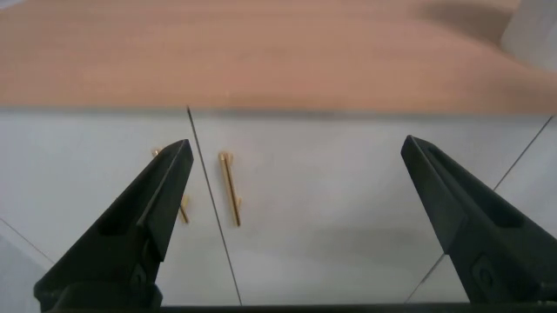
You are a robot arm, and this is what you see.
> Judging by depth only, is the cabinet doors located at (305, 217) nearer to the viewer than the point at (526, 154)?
No.
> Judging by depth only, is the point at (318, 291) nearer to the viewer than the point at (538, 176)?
No.
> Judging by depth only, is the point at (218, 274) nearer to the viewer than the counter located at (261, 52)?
No.
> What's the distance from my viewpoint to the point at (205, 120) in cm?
31.5
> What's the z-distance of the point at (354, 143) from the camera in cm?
32.9
